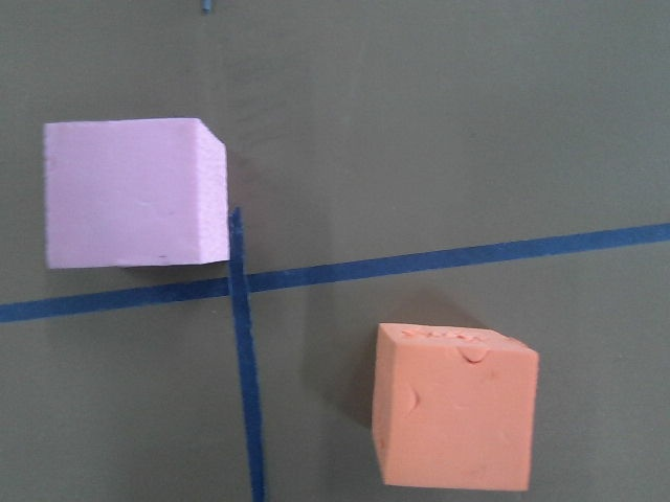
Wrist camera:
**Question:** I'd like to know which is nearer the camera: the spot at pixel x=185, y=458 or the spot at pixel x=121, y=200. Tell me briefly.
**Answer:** The spot at pixel x=121, y=200 is closer to the camera.

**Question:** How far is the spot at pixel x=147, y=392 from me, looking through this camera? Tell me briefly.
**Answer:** Roughly 25.7 cm.

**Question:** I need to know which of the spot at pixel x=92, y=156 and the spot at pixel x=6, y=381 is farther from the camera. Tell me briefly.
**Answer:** The spot at pixel x=6, y=381, by depth.

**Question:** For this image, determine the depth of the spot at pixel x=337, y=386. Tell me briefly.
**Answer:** Estimated at 26.1 cm.

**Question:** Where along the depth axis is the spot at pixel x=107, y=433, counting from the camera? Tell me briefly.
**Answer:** Estimated at 25.6 cm.

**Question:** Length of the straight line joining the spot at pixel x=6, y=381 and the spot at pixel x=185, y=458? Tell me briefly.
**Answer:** I get 10.2 cm.

